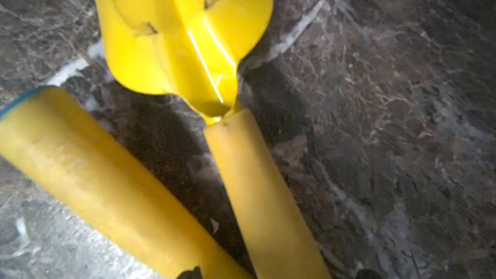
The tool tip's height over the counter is 1.1 inches.
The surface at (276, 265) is 1.1 inches above the counter.
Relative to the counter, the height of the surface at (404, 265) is 0.0 inches.
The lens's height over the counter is 4.9 inches.
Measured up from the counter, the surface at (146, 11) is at 1.1 inches.
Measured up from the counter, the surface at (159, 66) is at 1.1 inches.
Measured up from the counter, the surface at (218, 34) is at 1.1 inches.
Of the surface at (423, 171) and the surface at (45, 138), the surface at (45, 138) is higher.
